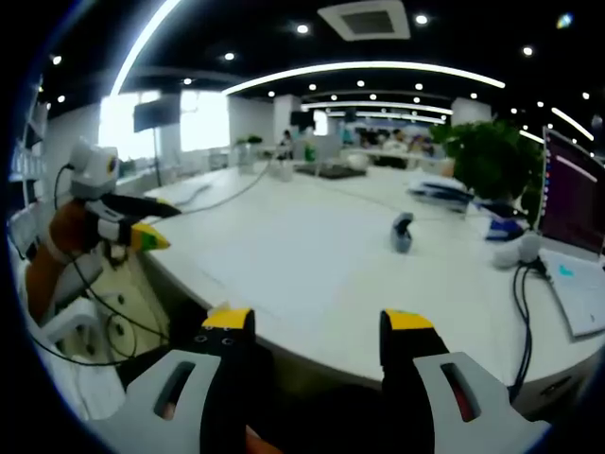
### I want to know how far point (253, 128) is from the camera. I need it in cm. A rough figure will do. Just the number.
547

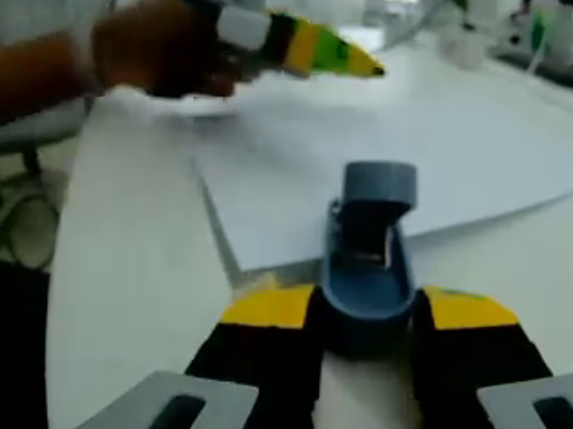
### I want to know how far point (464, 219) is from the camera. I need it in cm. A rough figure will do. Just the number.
18

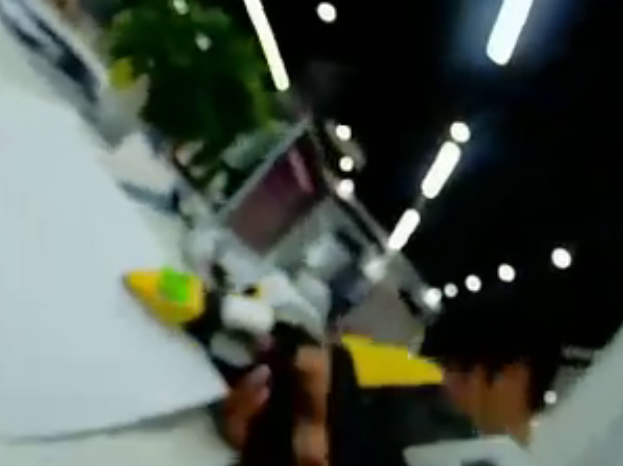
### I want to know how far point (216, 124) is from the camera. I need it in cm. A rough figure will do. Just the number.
61

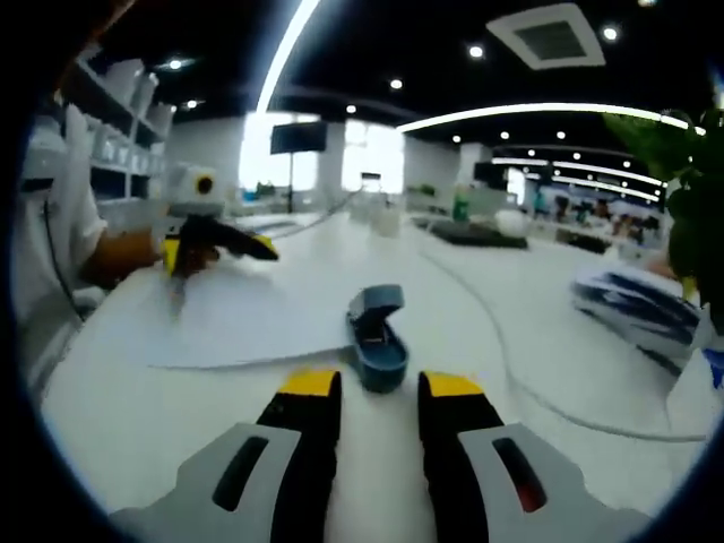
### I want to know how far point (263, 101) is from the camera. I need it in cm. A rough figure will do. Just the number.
316

